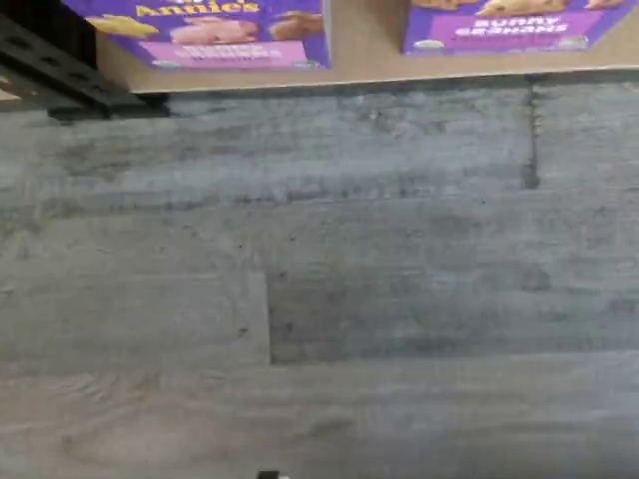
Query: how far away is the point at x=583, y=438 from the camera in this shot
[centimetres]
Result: 52.0 cm
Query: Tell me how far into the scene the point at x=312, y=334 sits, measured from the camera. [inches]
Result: 21.1 in
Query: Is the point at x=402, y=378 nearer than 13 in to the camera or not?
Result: no
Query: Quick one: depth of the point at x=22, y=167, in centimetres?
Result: 55.4 cm
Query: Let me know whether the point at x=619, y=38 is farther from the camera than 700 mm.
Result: no
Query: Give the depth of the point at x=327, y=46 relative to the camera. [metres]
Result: 0.406 m
